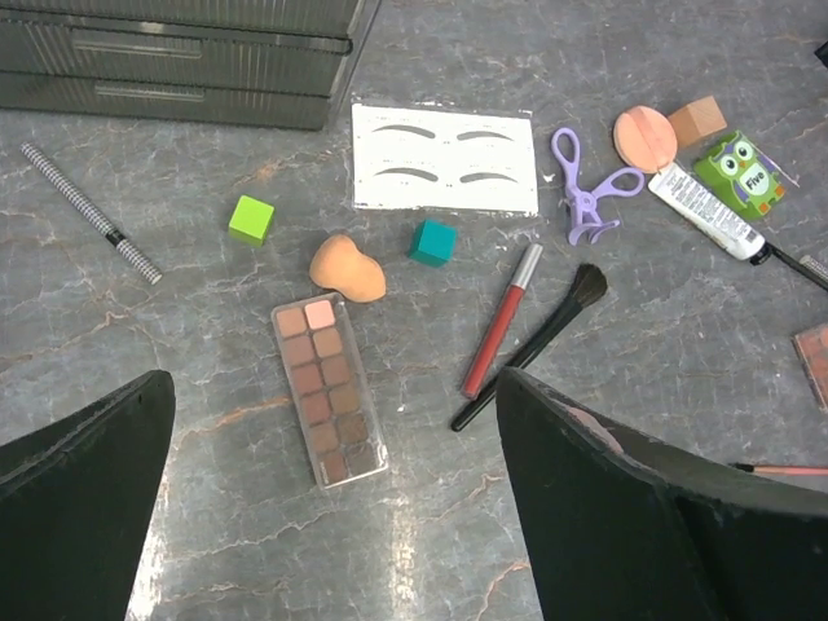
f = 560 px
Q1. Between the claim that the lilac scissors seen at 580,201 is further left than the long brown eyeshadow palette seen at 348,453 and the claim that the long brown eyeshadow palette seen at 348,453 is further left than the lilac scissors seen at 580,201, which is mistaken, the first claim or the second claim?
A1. The first claim

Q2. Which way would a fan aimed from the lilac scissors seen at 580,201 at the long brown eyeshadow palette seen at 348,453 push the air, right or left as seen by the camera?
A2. Left

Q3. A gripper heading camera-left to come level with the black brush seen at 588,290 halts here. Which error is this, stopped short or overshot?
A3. Overshot

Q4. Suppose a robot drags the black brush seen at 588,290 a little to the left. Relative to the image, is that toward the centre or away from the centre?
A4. Toward the centre

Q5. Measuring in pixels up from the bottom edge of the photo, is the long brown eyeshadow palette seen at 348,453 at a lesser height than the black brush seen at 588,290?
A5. Yes

